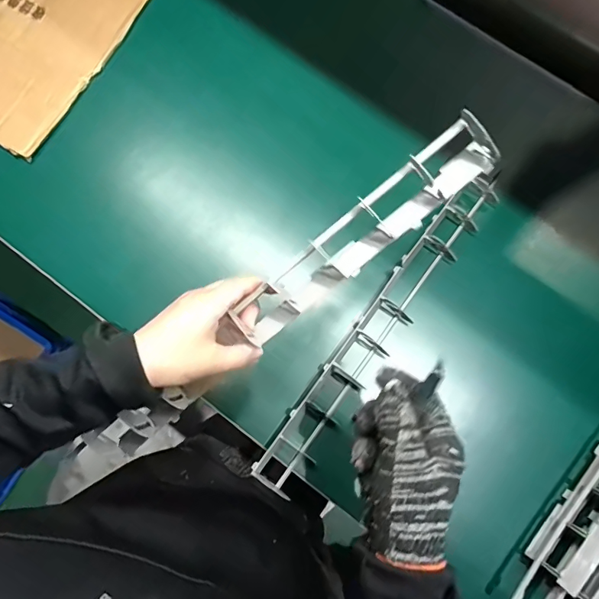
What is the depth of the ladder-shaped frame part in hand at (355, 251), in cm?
35.4
